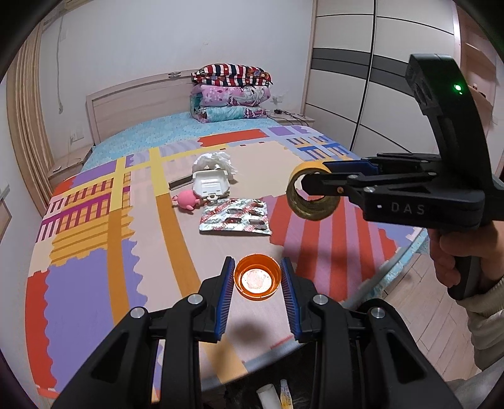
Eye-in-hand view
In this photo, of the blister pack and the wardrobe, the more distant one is the wardrobe.
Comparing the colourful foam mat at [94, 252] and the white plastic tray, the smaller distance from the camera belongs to the colourful foam mat.
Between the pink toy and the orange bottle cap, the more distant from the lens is the pink toy.
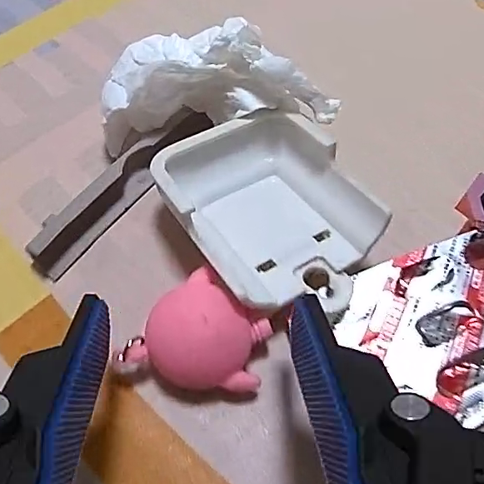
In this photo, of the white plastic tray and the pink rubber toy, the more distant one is the white plastic tray.
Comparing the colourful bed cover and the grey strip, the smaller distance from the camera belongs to the grey strip.
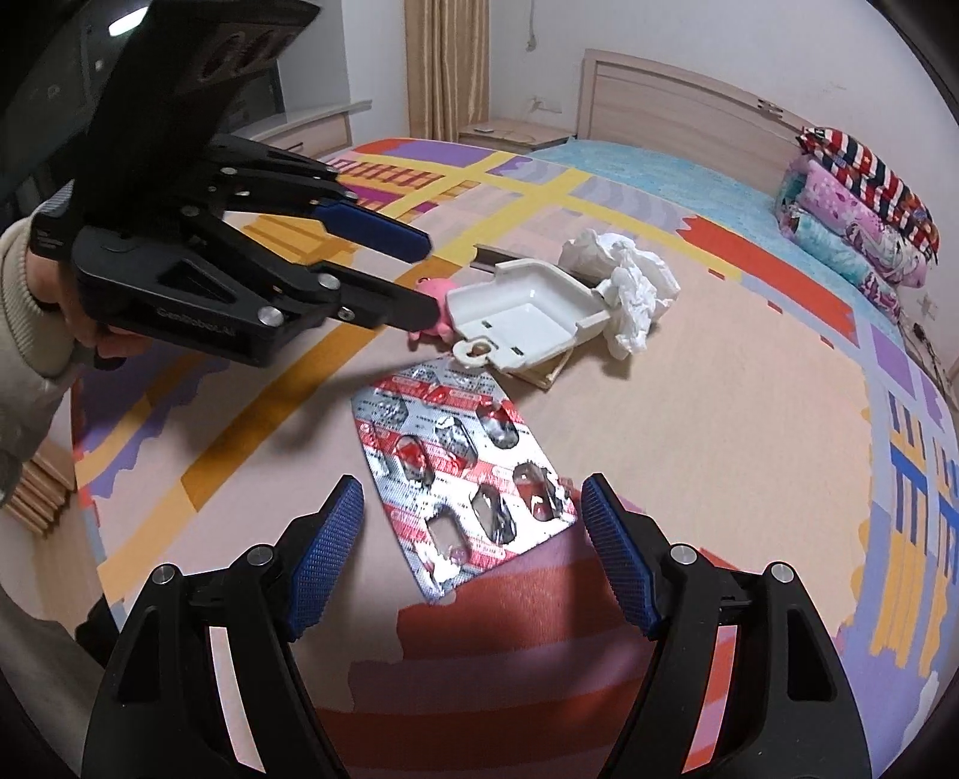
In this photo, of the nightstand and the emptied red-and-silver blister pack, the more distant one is the nightstand.
